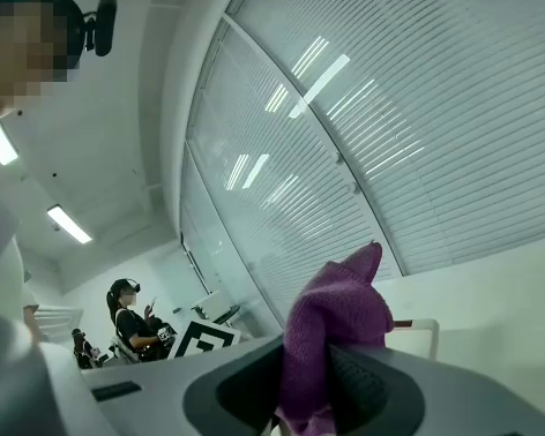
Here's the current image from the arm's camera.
Can you tell me which is farther away, pixel (254, 220) or pixel (157, 282)?
Answer:
Of pixel (254, 220) and pixel (157, 282), the one sitting further away is pixel (157, 282).
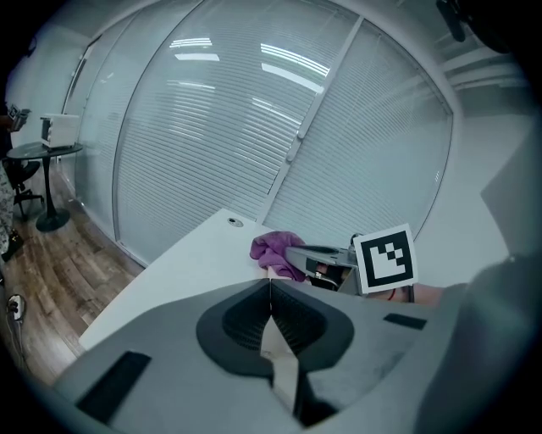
Can you tell me which is farther away, pixel (360, 269) or pixel (339, 225)?
Answer:
Of pixel (360, 269) and pixel (339, 225), the one sitting further away is pixel (339, 225).
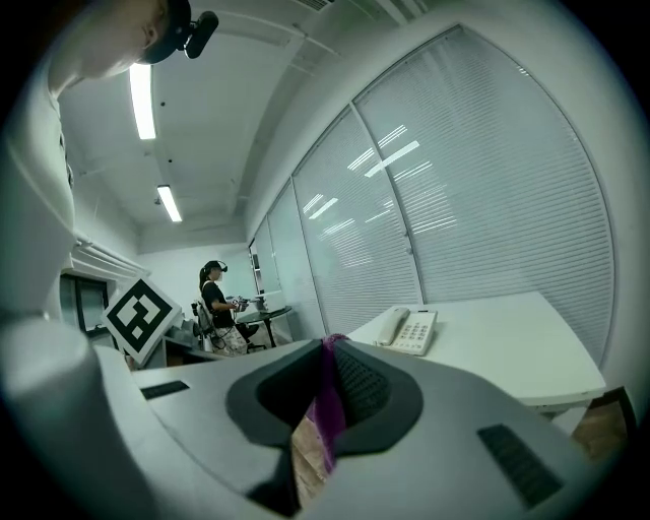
Can you tell me which is farther away, pixel (262, 152) or pixel (219, 190)?
Answer:
Of pixel (262, 152) and pixel (219, 190), the one sitting further away is pixel (219, 190).
